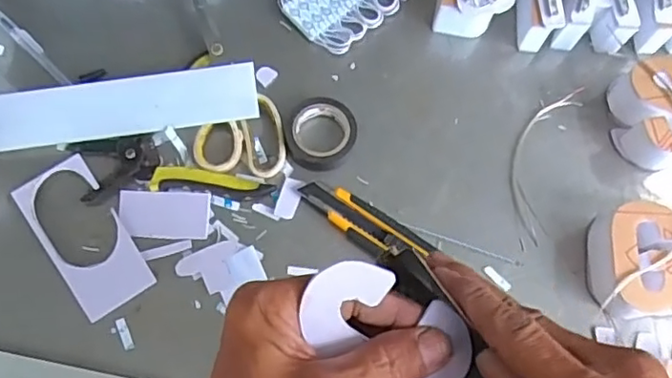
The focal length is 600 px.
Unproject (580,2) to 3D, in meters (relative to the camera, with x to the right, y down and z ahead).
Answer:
(0.209, -0.159, 0.518)

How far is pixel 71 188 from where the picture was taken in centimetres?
49.7

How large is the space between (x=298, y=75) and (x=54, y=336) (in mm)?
294

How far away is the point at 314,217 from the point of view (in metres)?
0.51

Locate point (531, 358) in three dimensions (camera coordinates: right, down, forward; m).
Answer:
(0.078, 0.068, 0.242)

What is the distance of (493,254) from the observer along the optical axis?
501 mm

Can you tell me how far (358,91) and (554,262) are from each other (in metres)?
0.22

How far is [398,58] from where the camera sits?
0.55m

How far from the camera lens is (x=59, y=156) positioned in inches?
20.11

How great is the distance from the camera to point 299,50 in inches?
21.68

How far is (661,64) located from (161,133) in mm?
423

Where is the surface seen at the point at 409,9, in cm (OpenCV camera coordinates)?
(6.8, -16.8, 56.8)

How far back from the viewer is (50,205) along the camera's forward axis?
0.49 metres

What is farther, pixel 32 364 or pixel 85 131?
pixel 85 131

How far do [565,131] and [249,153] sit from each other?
0.28 m

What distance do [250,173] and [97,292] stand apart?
6.09 inches

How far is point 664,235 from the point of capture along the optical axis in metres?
0.47

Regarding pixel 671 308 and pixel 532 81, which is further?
pixel 532 81

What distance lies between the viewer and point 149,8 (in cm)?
57.2

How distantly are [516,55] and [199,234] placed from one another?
0.33 metres

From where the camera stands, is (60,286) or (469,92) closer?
(60,286)
